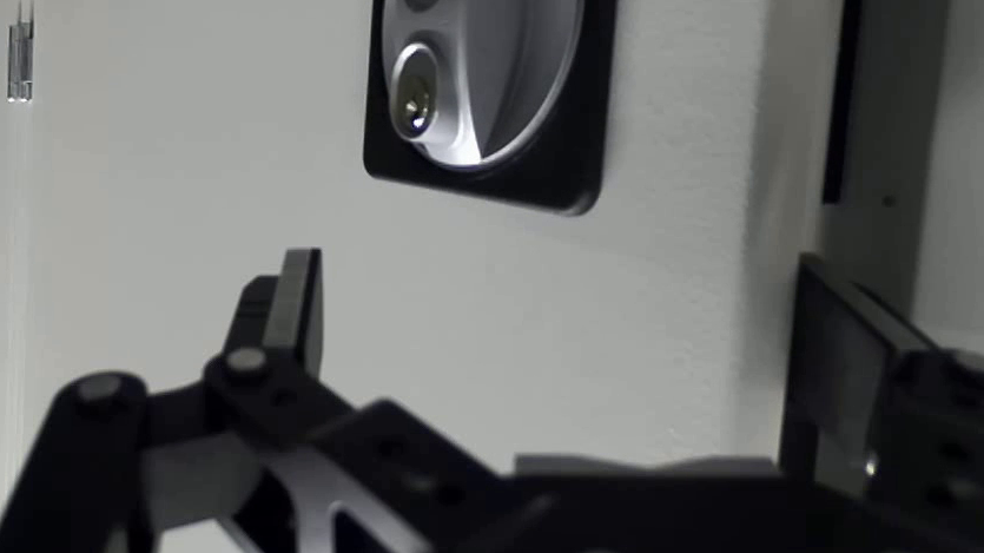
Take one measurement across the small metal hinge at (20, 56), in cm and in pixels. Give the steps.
Actual size ≈ 7.4 cm
Edge pixels: (19, 102), (21, 12)
Apparent size = sqrt((21 - 19)^2 + (102 - 12)^2) = 90 px
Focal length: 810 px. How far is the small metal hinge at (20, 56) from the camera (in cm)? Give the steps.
Distance from the camera = focal length * actual size / apparent size = 810 * 7.4 / 90 = 66.6 cm
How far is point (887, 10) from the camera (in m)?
0.17
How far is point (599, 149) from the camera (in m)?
0.18
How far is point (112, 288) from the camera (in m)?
0.50
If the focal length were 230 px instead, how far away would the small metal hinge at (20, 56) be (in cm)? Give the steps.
Distance from the camera = focal length * actual size / apparent size = 230 * 7.4 / 90 = 18.9 cm
